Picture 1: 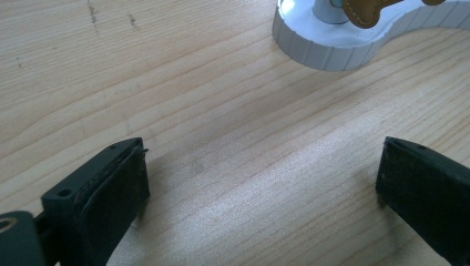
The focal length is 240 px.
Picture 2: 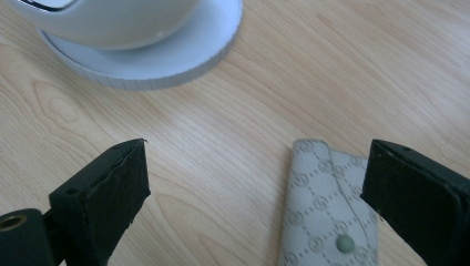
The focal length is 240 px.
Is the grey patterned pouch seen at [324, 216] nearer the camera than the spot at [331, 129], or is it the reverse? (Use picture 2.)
grey patterned pouch seen at [324, 216]
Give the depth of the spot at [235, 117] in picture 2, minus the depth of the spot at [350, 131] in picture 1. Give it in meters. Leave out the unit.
0.08
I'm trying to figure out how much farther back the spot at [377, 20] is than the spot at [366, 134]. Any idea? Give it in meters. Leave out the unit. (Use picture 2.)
0.05
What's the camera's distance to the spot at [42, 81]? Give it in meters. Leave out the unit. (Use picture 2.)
0.18
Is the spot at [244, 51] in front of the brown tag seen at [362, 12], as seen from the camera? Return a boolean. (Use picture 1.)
false
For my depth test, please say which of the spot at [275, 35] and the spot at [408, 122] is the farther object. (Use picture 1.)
spot at [275, 35]
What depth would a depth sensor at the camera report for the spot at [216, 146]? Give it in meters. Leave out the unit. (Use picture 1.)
0.10
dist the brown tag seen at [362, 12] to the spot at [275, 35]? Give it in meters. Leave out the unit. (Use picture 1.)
0.04
